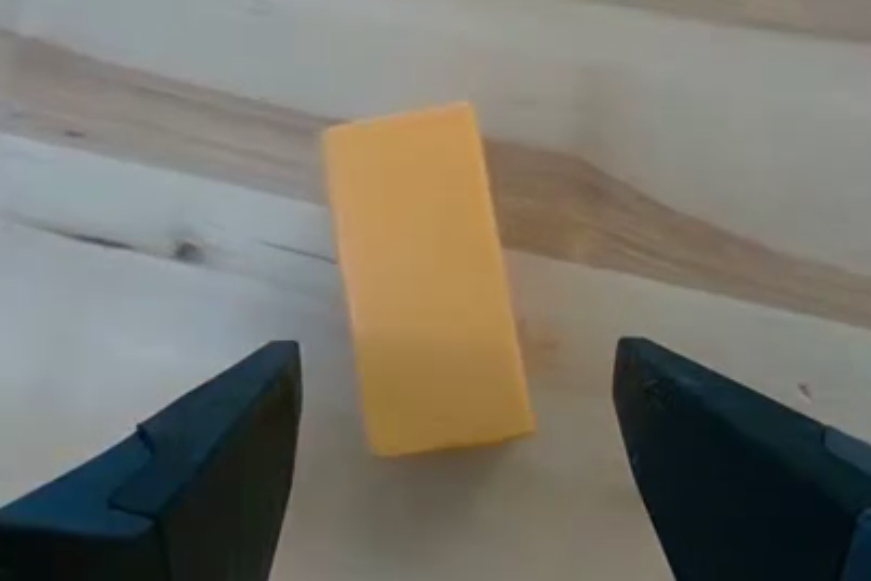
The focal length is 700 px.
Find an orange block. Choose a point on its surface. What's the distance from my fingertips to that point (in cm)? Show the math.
Where the fingertips would meet: pixel (468, 377), depth ≈ 11.0 cm
Orange block: pixel (425, 276), depth ≈ 12.5 cm
Forward = object depth − fingertip depth = 12.5 − 11.0 = 1.5 cm
Right of the fingertips ≈ -0.6 cm
Down from the fingertips ≈ -1.5 cm
Distance = √(forward² + right² + down²) = √(1.5² + (-0.6)² + (-1.5)²) = 2.2 cm
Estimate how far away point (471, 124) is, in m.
0.128
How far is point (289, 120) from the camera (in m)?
0.163
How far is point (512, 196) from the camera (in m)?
0.155
